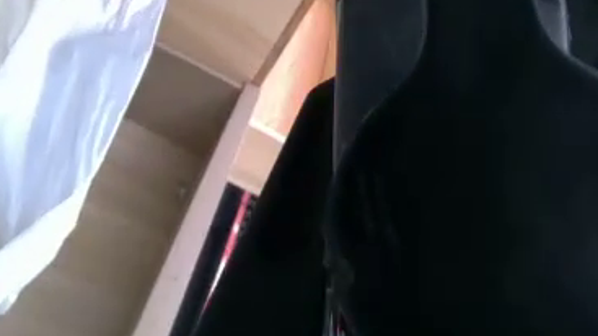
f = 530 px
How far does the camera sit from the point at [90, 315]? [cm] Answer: 60.3
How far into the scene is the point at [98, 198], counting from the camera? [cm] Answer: 71.8
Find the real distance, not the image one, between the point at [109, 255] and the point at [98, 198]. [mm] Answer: 90
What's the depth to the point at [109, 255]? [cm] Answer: 66.3
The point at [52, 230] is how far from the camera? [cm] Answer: 41.7
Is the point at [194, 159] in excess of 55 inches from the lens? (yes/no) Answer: No.
